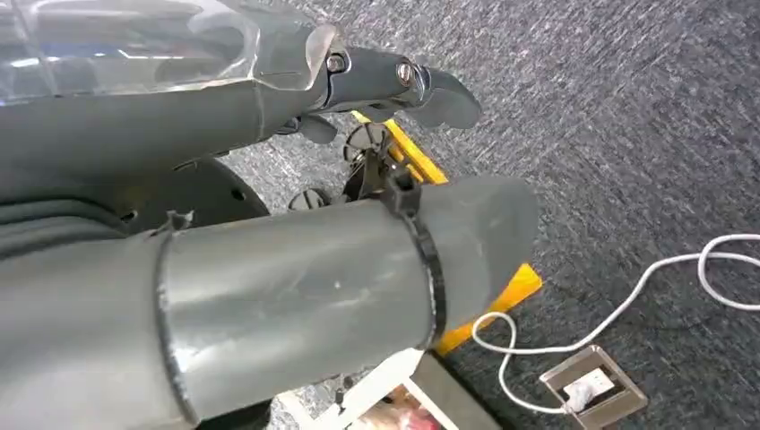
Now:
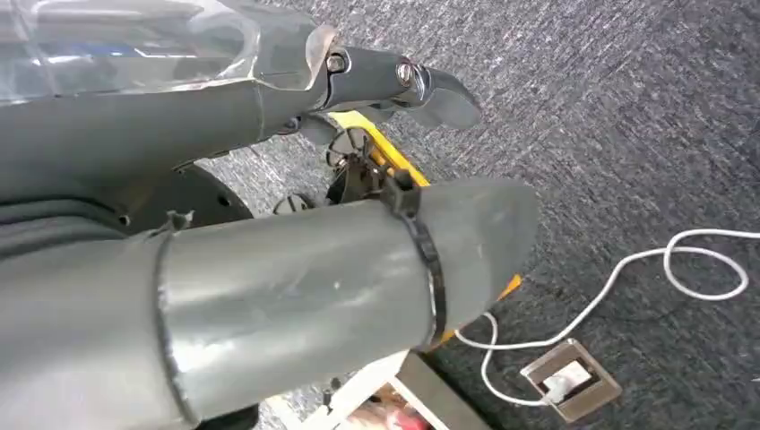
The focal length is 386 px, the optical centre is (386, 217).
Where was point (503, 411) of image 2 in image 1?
[520, 417]
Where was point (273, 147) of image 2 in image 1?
[290, 141]
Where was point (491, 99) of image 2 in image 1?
[515, 94]
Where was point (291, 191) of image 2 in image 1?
[307, 186]
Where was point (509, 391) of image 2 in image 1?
[527, 396]
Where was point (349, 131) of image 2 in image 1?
[368, 125]
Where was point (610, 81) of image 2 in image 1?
[644, 75]
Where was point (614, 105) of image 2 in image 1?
[648, 100]
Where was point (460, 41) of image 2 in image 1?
[484, 33]
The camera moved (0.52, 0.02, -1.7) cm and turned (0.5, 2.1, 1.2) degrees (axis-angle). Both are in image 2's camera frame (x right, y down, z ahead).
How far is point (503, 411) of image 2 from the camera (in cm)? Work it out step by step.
Same point in image 1: (520, 417)
Lens distortion: small
With the camera's turn undone = (520, 417) rotated by (-0.5, -2.1, -1.2) degrees = (509, 416)
Parallax in x = 509 - 503 = 6 px, too small to triangulate
Depth by eye ≈ 67.0 cm
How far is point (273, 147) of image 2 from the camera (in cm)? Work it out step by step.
Same point in image 1: (290, 141)
Lens distortion: small
With the camera's turn undone = (290, 141) rotated by (-0.5, -2.1, -1.2) degrees = (273, 146)
Parallax in y = 146 - 147 = -1 px, too small to triangulate
Depth by eye ≈ 75.1 cm
